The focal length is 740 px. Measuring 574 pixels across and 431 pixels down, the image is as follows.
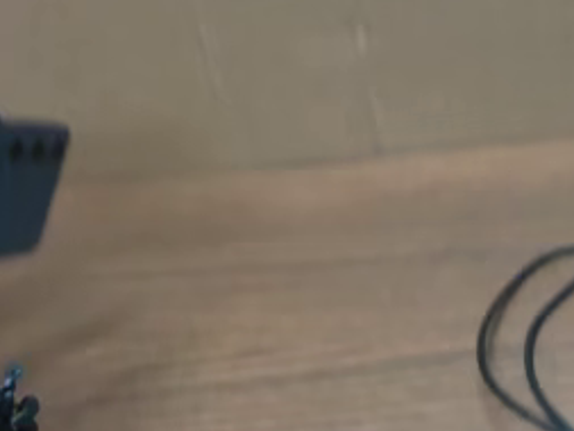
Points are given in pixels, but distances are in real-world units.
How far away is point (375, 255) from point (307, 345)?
0.327 ft

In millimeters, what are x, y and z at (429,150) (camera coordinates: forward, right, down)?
(667, 132, -60)

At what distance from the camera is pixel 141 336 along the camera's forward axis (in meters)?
0.548

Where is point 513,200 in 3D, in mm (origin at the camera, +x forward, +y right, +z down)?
(561, 177, -11)

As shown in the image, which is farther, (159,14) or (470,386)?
(159,14)

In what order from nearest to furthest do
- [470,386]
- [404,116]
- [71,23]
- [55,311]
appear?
[470,386]
[55,311]
[404,116]
[71,23]

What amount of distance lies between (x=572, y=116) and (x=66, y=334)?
1.460 feet

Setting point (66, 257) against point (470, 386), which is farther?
point (66, 257)

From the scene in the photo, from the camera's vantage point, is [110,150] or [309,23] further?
[110,150]

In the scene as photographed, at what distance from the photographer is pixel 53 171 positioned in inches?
16.48

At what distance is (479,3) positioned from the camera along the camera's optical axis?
586mm

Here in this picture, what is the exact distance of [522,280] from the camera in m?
0.480

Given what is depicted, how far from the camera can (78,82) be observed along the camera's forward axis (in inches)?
29.40

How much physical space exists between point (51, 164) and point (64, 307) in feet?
0.745

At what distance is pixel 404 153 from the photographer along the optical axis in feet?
2.215

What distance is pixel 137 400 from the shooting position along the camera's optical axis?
1.614 ft

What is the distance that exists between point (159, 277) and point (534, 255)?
0.293 m

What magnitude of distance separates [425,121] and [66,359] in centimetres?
35.2

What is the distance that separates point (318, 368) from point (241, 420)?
2.17 inches

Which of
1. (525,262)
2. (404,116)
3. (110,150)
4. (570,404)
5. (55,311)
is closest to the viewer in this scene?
(570,404)

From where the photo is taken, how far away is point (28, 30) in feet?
2.400

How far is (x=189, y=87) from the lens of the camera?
2.337ft

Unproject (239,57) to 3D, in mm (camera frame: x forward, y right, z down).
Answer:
(680, -43, -146)
